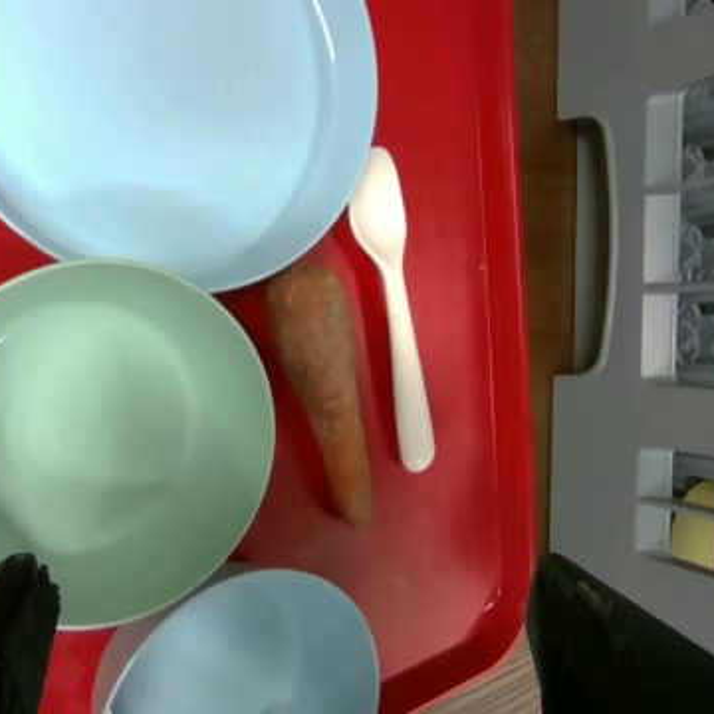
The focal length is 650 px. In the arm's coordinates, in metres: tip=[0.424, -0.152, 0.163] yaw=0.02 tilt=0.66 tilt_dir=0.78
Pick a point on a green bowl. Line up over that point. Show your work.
Green bowl: pixel (86, 457)
Going straight down, the gripper lands at: (68, 438)
Gap right in the picture ~ 0.007 m
Gap up in the picture ~ -0.007 m
Picture right, in the arm's axes = (cos(yaw), sin(yaw)) = (cos(0.02), sin(0.02)) = (1.000, 0.020)
Picture up, in the arm's axes = (-sin(yaw), cos(yaw)) = (-0.020, 1.000)
Move = gap right * picture right + gap up * picture up = 0.007 * (1.000, 0.020) + (-0.007) * (-0.020, 1.000) = (0.007, -0.007) m
New position = tip + move = (0.424, -0.152) + (0.007, -0.007) = (0.431, -0.159) m
Distance to move = sqrt(0.007**2 + (-0.007)**2) = 0.010 m
Already lined up (within 0.02 m)? 0.010 < 0.02, so yes
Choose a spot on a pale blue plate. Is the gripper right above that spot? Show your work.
Pale blue plate: pixel (133, 119)
Going straight down, the gripper lands at: (68, 438)
Gap right in the picture ~ 0.023 m
Gap up in the picture ~ 0.123 m
Picture right, in the arm's axes = (cos(yaw), sin(yaw)) = (cos(0.02), sin(0.02)) = (1.000, 0.020)
Picture up, in the arm's axes = (-sin(yaw), cos(yaw)) = (-0.020, 1.000)
Move = gap right * picture right + gap up * picture up = 0.023 * (1.000, 0.020) + 0.123 * (-0.020, 1.000) = (0.021, 0.123) m
New position = tip + move = (0.424, -0.152) + (0.021, 0.123) = (0.445, -0.029) m
Distance to move = sqrt(0.021**2 + 0.123**2) = 0.125 m
Lined up (within 0.02 m)? 0.125 >= 0.02, so no
